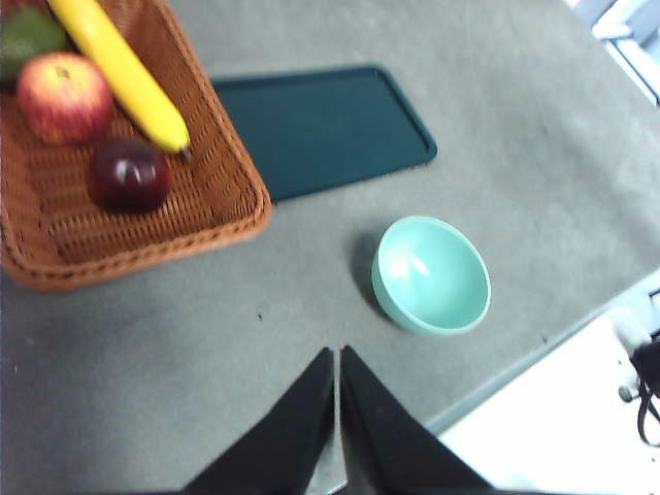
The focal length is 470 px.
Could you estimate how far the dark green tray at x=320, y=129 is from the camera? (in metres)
About 0.55 m
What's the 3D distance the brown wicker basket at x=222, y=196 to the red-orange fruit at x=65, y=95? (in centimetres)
About 14 cm
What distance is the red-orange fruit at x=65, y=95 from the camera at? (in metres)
About 0.36 m
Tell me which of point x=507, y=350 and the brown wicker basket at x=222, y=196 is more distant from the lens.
Point x=507, y=350
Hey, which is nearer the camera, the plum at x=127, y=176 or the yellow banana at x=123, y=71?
The plum
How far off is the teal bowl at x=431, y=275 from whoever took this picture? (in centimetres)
About 50 cm
